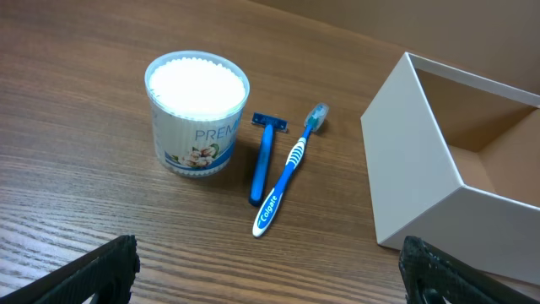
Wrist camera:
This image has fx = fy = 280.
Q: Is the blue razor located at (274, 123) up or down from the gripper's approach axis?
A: Down
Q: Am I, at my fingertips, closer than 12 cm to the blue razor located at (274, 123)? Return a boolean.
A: False
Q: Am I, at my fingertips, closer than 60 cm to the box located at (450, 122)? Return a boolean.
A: True
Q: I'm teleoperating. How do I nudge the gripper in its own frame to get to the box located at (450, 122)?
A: 23.6 cm right, then 4.9 cm down, then 26.7 cm forward
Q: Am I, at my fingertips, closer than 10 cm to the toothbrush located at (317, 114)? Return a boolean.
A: False
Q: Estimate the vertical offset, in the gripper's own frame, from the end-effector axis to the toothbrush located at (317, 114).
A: 2.9 cm down
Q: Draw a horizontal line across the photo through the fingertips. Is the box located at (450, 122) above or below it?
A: Above
